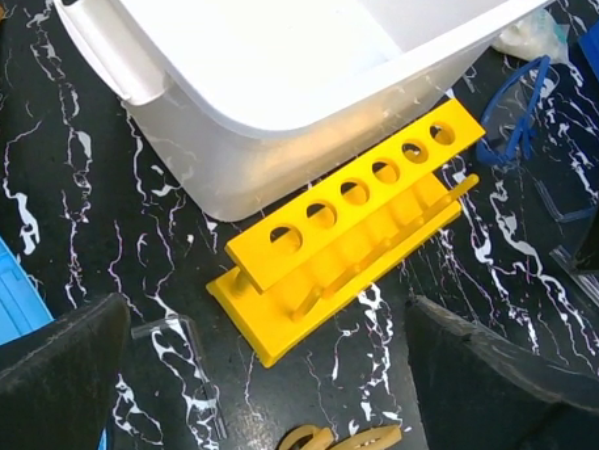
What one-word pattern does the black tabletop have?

Marbled

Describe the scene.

A yellow rack with a row of round holes sits on a dark tabletop beside a white plastic bin. Thin clear bent pieces, blue items and part of a yellow object lie around it. Two dark gripper fingers reach in from the lower edges.

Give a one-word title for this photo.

Labware

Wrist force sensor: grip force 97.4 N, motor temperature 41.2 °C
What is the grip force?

97.4 N

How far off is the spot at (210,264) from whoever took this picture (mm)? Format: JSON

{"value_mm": 407}

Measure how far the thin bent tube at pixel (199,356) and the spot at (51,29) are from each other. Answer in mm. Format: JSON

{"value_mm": 326}

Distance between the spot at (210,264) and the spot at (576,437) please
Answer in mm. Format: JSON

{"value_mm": 356}

